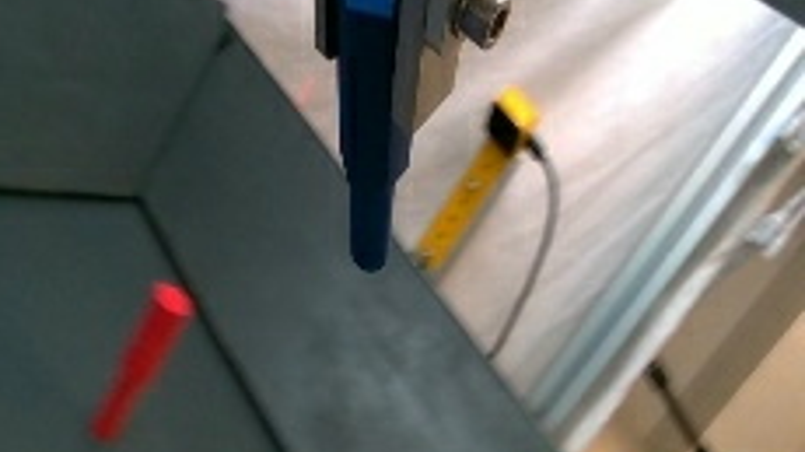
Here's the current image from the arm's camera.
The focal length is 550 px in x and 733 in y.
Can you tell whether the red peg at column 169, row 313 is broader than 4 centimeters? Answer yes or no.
No.

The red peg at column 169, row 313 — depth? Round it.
Approximately 36 centimeters.

